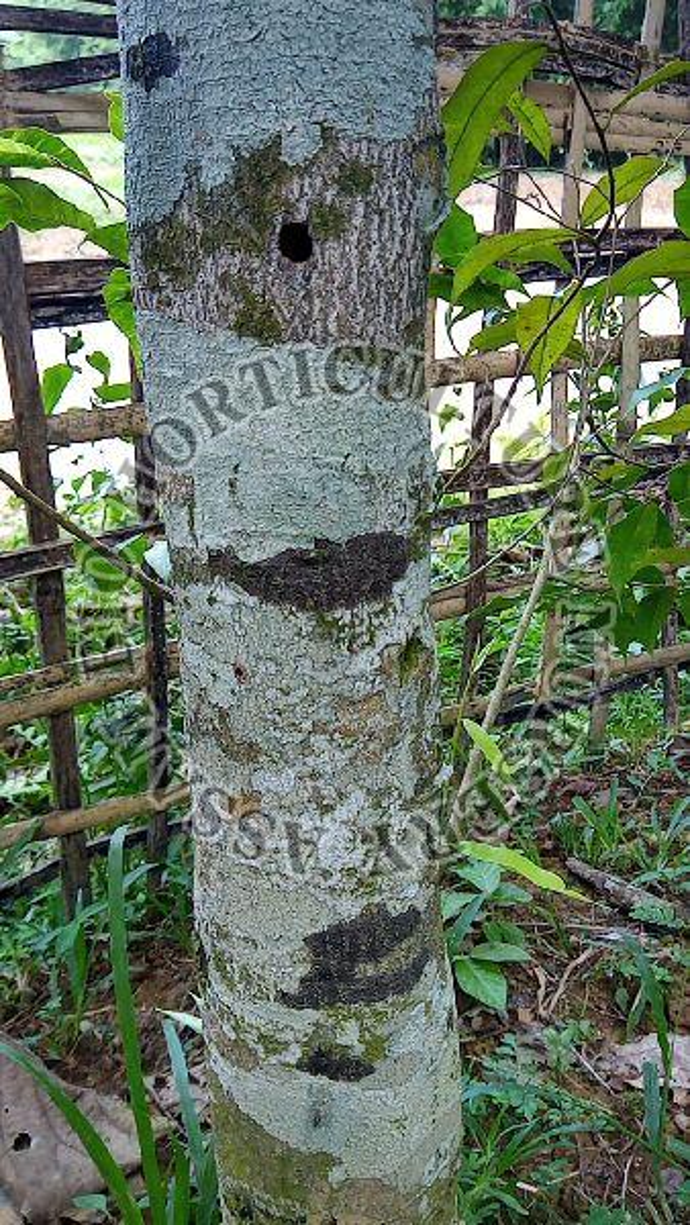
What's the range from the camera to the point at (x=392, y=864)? 3.1 feet.
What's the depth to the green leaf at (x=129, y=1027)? 3.8 feet.
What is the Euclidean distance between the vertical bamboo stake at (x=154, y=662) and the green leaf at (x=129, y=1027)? 2.3 feet.
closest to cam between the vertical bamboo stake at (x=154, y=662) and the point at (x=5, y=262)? The point at (x=5, y=262).
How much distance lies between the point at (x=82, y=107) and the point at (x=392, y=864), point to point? 3.0 feet.
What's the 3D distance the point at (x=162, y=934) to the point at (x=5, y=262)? 2.5 feet.
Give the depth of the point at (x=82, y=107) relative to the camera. 5.2 feet.
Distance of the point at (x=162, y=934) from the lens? 6.0 feet.
